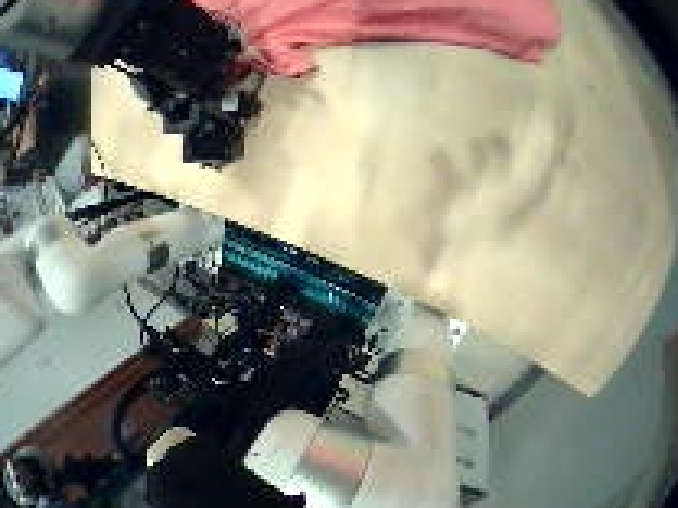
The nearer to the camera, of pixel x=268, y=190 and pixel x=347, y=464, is pixel x=347, y=464.
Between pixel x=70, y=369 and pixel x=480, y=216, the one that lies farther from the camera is pixel x=70, y=369.
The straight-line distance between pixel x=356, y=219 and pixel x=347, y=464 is 27 centimetres.
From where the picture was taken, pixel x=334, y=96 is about 28 centimetres away.
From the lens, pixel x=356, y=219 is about 33 centimetres away.
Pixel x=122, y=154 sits 41 centimetres from the camera.
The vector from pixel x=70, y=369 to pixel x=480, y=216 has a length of 196 centimetres.
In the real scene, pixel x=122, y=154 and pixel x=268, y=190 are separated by 42 centimetres, point to point.
